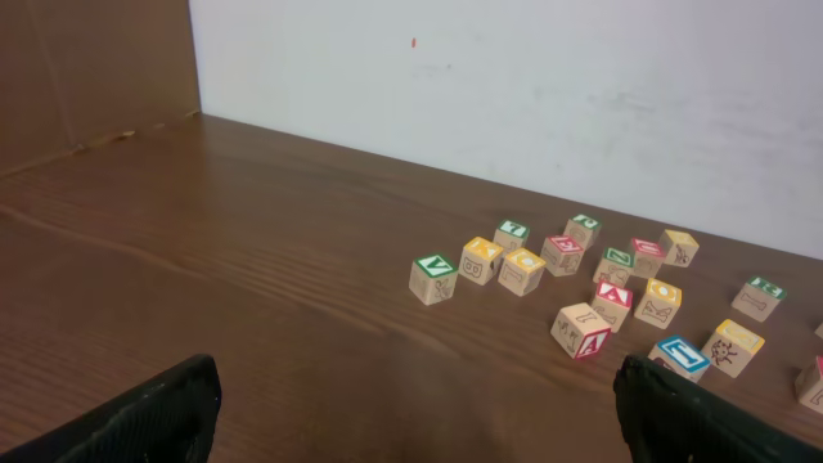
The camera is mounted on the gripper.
end effector lateral offset to the block near (733, 346): Right by 257 mm.
tool tip to the block near (733, 346) along axis: 188 mm.
